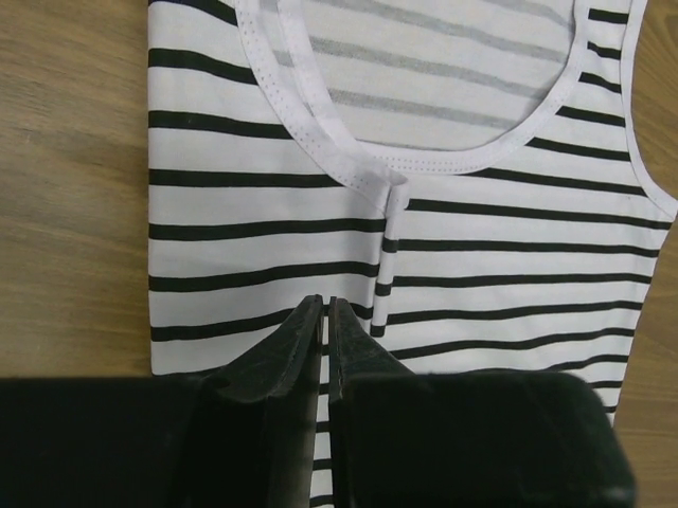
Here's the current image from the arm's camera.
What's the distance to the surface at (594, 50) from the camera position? Roughly 0.221 meters from the viewpoint.
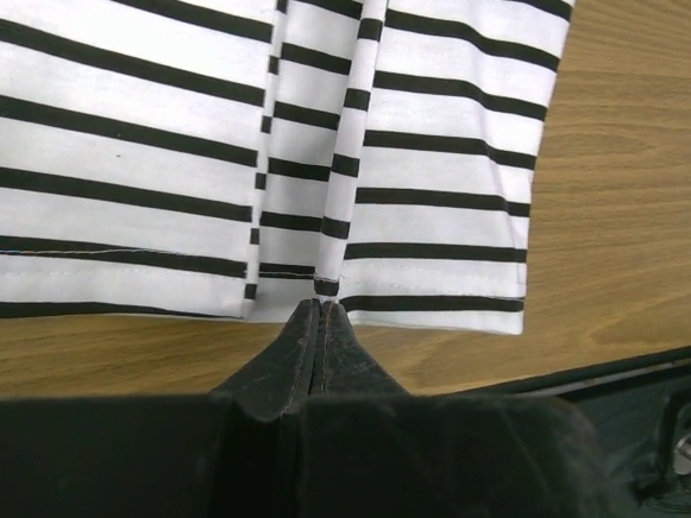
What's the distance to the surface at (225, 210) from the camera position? Roughly 0.166 meters from the viewpoint.
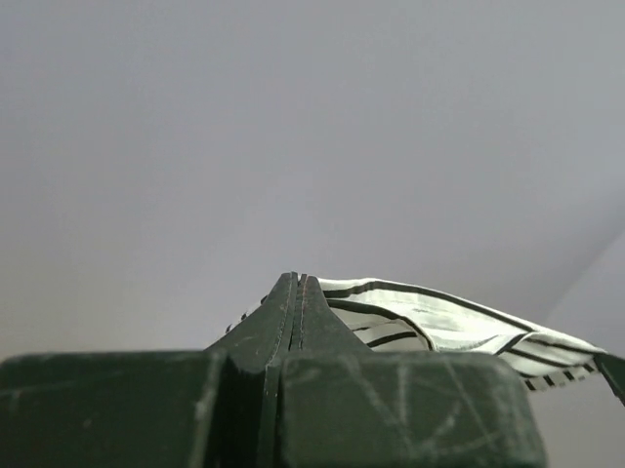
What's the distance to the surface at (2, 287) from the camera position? Roughly 0.435 meters from the viewpoint.
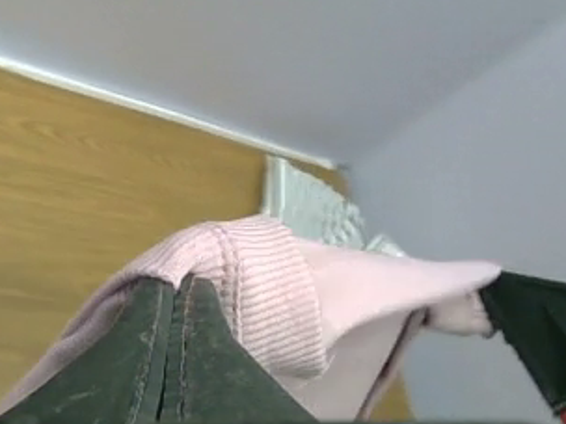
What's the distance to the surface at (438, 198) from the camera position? Roughly 0.986 meters from the viewpoint.
